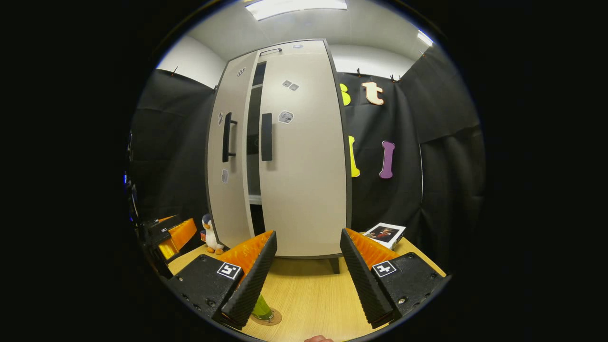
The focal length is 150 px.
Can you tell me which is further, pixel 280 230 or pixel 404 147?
pixel 404 147

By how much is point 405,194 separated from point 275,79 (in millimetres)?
1081

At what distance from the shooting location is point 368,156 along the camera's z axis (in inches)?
31.74

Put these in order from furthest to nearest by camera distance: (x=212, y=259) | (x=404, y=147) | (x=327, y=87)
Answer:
(x=404, y=147), (x=327, y=87), (x=212, y=259)

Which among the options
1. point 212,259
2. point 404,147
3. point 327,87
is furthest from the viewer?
point 404,147

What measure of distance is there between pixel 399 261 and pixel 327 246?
13.06 inches

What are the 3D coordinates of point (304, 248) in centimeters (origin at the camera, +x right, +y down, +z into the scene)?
(0.1, 21.3, 36.9)

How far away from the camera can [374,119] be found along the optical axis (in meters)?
0.76

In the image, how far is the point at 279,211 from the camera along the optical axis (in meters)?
0.37

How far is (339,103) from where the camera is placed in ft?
1.09

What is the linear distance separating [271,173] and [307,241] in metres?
0.23

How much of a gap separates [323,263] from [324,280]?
4.38 inches

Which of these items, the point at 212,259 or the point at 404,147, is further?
the point at 404,147

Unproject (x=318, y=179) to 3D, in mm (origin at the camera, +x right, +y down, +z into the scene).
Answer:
(34, -8, 355)

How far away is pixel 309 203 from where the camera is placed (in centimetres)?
36.0

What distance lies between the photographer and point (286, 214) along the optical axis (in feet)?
1.20

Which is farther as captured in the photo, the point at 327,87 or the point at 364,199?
the point at 364,199

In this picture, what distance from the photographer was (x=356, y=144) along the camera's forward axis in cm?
79.7

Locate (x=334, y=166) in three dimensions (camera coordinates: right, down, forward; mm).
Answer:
(73, -45, 350)

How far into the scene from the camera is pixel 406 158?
79.6 cm

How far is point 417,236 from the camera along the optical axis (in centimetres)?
83.9

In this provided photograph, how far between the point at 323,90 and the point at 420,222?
1244 mm

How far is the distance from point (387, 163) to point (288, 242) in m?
0.80
